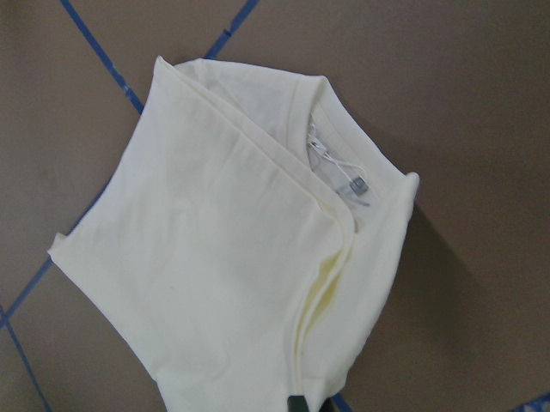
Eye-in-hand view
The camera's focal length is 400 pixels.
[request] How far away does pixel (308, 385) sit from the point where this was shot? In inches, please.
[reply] approx. 6.9 in
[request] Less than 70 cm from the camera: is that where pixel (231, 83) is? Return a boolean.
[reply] true
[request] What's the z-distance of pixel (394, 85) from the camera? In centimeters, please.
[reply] approx. 31.8 cm
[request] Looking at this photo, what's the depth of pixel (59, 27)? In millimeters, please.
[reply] approx. 495 mm
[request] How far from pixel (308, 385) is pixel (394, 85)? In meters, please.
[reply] approx. 0.240 m
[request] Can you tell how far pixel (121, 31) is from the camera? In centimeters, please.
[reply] approx. 44.9 cm
